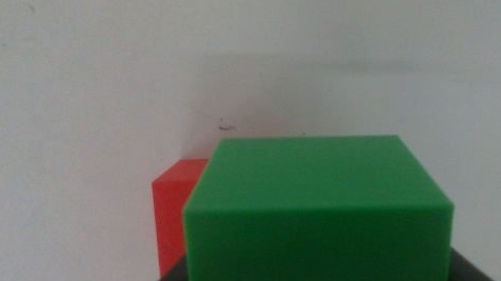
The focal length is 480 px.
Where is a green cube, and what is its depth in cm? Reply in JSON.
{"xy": [318, 213], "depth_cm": 9.4}
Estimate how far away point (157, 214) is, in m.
0.174
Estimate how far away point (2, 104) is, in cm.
20.1
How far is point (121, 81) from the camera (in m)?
0.203
